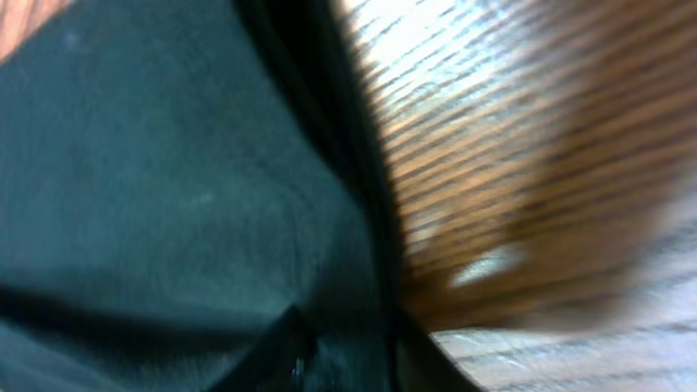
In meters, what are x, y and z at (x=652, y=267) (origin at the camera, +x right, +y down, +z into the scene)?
(0.055, 0.013, 0.063)

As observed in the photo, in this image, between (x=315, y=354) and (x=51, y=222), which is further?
(x=51, y=222)

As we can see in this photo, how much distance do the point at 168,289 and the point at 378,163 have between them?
0.085m

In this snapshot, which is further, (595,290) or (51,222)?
(51,222)

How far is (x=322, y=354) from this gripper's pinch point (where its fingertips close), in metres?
0.010

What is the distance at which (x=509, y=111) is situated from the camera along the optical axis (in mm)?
60

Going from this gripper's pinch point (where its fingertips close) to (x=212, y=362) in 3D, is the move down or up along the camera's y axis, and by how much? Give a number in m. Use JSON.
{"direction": "down", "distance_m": 0.023}

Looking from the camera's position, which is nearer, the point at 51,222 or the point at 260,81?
the point at 260,81

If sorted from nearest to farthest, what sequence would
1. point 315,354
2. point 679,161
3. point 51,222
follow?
point 679,161
point 315,354
point 51,222

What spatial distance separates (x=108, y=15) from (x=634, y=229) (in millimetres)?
116

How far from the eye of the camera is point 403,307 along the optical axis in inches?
3.51

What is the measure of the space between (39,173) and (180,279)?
2.51 inches

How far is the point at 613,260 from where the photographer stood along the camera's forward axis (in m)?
0.065

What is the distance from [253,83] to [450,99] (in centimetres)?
4.0

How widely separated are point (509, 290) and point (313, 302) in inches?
1.85

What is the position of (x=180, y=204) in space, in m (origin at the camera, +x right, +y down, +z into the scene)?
(-0.046, 0.003, 0.098)

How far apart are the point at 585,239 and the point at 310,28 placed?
0.064 metres

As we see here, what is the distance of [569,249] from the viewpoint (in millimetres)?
68

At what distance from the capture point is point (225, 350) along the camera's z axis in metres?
0.116

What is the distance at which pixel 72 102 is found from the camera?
0.097 meters

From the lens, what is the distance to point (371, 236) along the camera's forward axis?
3.15 inches

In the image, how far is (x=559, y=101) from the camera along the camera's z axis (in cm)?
5.7

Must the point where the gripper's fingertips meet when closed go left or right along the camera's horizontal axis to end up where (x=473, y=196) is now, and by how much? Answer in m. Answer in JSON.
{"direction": "right", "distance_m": 0.026}

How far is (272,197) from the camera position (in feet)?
0.277

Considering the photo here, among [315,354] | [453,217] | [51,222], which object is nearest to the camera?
[453,217]

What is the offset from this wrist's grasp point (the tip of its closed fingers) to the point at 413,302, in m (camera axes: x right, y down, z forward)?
(0.018, -0.007, -0.004)

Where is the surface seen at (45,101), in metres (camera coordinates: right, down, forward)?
(-0.087, -0.027, 0.102)
